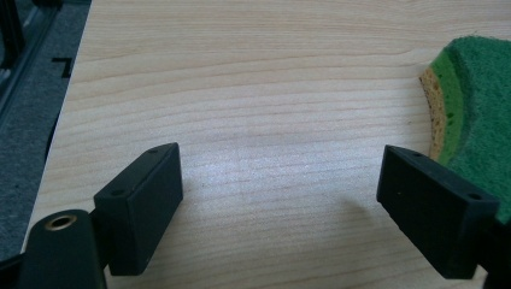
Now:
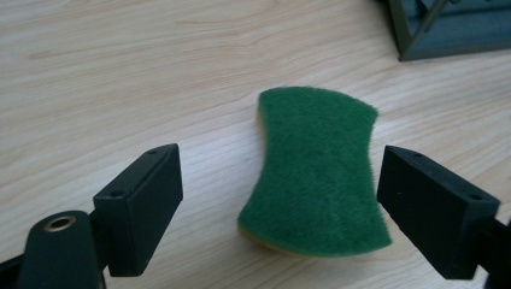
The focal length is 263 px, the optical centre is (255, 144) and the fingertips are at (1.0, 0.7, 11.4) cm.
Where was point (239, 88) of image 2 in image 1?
[395, 43]
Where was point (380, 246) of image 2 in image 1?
out of view
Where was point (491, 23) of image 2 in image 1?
out of view
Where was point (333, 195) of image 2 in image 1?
out of view
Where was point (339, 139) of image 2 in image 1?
out of view
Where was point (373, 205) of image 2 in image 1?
out of view
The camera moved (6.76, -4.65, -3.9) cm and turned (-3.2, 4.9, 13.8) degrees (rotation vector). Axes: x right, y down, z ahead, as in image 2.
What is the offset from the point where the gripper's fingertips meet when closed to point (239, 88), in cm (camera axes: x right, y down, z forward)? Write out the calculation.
Same point in image 1: (395, 43)
Lens distortion: small
Corrected for the turn = (395, 43) rotated by (3.2, -4.9, -13.8) degrees = (342, 2)
Shift in x = 342 − 239 = 103 px
Pixels from centre = 342 − 255 = 87 px
Depth = (focal length × move right − pixels from centre × move ahead) / shift = (263 × 6.76 − 87 × (-3.9)) / 103 = (1777.88 − (-339.3)) / 103 = 2117.18 / 103 = 20.6 cm
Right of the camera = (x − centre x) × depth / focal length = (239 − 255) × 20.6 / 263 = -1.3 cm
Down from the camera = (y − centre y) × depth / focal length = (88 − 144) × 20.6 / 263 = -4.4 cm
Offset = (right, down, depth) − fingertips = (-1.3, -4.4, 20.6) − (1.0, 0.7, 11.4) = (-2.3, -5.1, 9.2) cm
Between the fingers? no
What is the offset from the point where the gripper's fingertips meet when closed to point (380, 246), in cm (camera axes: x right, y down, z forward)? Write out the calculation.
Same point in image 1: out of view, so can't triangulate
Depth ≈ 13.1 cm
Right of the camera = (x − centre x) × depth / focal length = (380 − 255) × 13.1 / 263 = 6.2 cm
Down from the camera = (y − centre y) × depth / focal length = (246 − 144) × 13.1 / 263 = 5.1 cm
Offset = (right, down, depth) − fingertips = (6.2, 5.1, 13.1) − (1.0, 0.7, 11.4) = (5.2, 4.4, 1.7) cm
Between the fingers? no
